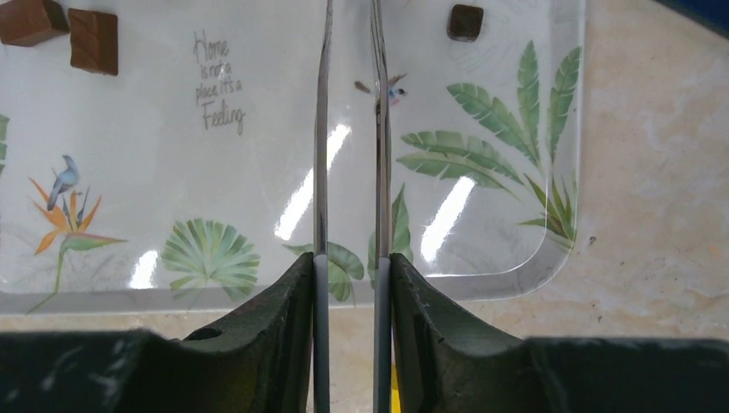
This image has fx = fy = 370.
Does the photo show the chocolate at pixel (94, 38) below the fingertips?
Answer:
No
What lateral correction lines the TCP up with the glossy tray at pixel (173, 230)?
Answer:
Left 12.9 centimeters
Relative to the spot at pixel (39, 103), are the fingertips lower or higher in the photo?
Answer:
Lower
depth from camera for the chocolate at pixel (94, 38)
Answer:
Around 21.9 centimeters
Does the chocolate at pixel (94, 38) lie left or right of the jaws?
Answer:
Left
